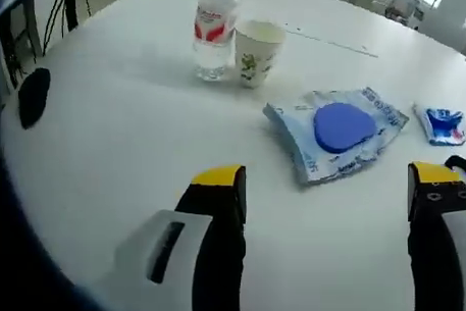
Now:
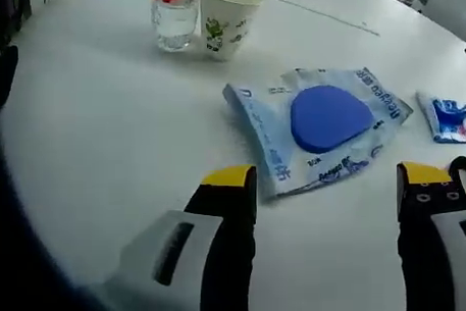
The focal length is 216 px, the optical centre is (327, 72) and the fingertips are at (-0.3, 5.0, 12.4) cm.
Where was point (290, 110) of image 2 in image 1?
[313, 122]
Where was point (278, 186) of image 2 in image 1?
[310, 175]
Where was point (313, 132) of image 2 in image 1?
[332, 137]
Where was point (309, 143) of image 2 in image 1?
[329, 146]
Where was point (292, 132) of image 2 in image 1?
[316, 138]
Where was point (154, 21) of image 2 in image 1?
[193, 55]
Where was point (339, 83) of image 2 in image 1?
[347, 100]
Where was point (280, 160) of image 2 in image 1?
[310, 157]
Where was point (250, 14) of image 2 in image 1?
[276, 50]
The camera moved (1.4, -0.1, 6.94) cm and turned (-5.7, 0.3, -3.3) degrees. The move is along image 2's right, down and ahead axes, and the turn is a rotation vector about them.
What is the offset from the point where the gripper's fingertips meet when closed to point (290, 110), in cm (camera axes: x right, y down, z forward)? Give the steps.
Same point in image 1: (313, 122)
Lens distortion: small
With the camera's turn undone = (313, 122) rotated by (5.7, -0.3, 3.3) degrees = (310, 99)
Disparity in x = 310 - 290 = 20 px
Pixels from centre = 310 - 327 = -17 px
Depth = (focal length · move right - pixels from centre · move ahead) / disparity = (216 · 1.4 - (-17) · 6.94) / 20 = (302.4 - (-117.98)) / 20 = 420.38 / 20 = 21.0 cm
Right of the camera = (x - centre x) · depth / focal length = (290 - 327) · 21.0 / 216 = -3.6 cm
Down from the camera = (y - centre y) · depth / focal length = (110 - 72) · 21.0 / 216 = 3.7 cm
From the fingertips = (right, down, depth) - fingertips = (-3.6, 3.7, 21.0) - (-0.3, 5.0, 12.4) = (-3.3, -1.3, 8.6) cm
Between the fingers? no
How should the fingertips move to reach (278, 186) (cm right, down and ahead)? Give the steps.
Same point in image 1: (310, 175)
Lens distortion: large, but it mostly cancels out here
With the camera's turn undone = (310, 175) rotated by (5.7, -0.3, 3.3) degrees = (305, 149)
Disparity in y = 149 - 186 = -37 px
Pixels from centre = 149 - 72 = 77 px
Depth = (focal length · move down - pixels from centre · move ahead) / disparity = (216 · (-0.1) - 77 · 6.94) / (-37) = (-21.6 - 534.38) / (-37) = -555.98 / (-37) = 15.0 cm
Right of the camera ≈ -3.8 cm
Down from the camera ≈ 9.0 cm
From the fingertips = (right, down, depth) - fingertips = (-3.8, 9.0, 15.0) - (-0.3, 5.0, 12.4) = (-3.5, 4.0, 2.6) cm
Between the fingers? no
